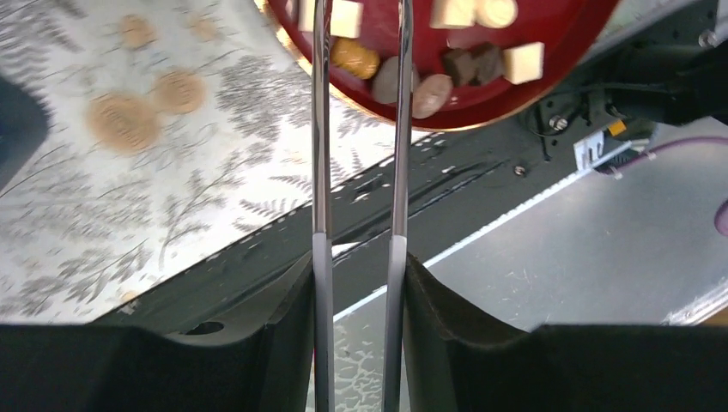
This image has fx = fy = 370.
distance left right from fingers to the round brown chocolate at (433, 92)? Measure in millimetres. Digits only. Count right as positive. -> +52
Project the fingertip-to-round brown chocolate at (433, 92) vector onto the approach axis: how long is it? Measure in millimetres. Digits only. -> 161
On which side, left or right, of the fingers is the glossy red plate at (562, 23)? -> right
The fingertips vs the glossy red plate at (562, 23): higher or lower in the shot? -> lower
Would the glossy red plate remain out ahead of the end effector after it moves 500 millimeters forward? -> no
